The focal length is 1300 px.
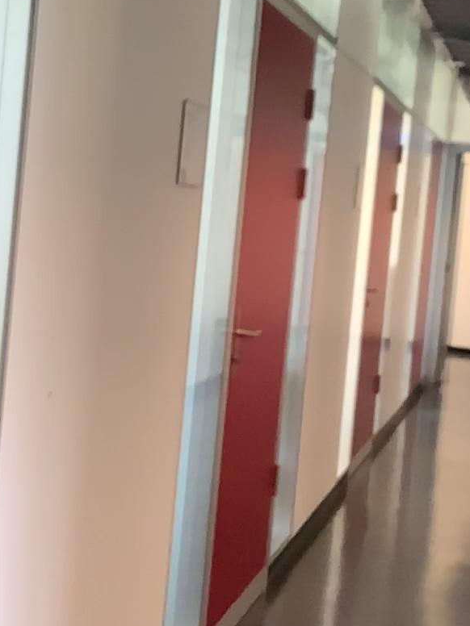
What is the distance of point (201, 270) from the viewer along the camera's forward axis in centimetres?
357

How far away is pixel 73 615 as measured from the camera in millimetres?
2865

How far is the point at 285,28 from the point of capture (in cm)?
429

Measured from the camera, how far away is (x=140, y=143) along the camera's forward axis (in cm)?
299

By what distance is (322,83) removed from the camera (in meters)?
4.90

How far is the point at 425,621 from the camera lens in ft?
15.6

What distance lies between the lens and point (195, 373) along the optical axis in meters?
3.63

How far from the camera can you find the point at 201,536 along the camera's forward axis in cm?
401

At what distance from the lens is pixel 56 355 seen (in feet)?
8.37
